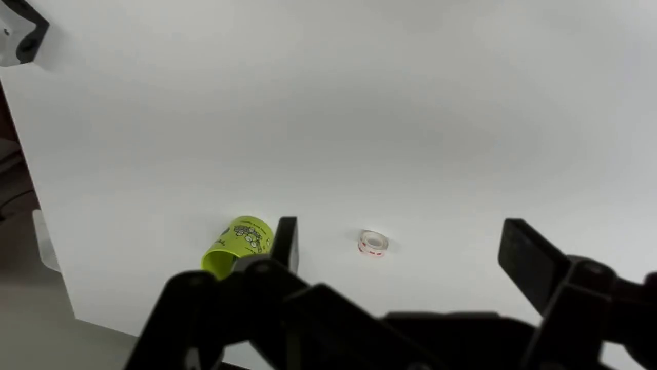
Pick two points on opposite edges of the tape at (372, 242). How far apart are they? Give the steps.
True span ≈ 4.7 cm
Edges: (359, 239), (386, 248)
Span in the image = √((386 − 359)² + (248 − 239)²) = 28 px
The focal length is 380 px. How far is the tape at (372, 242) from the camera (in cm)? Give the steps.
Distance from the camera = focal length × true span / span in the image = 380 × 4.7 / 28 = 63.8 cm
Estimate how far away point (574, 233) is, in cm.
52.4
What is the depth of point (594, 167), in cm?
47.6
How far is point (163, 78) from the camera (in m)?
0.539
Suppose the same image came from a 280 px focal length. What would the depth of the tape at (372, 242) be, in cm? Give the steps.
Distance from the camera = focal length × true span / span in the image = 280 × 4.7 / 28 = 47.0 cm
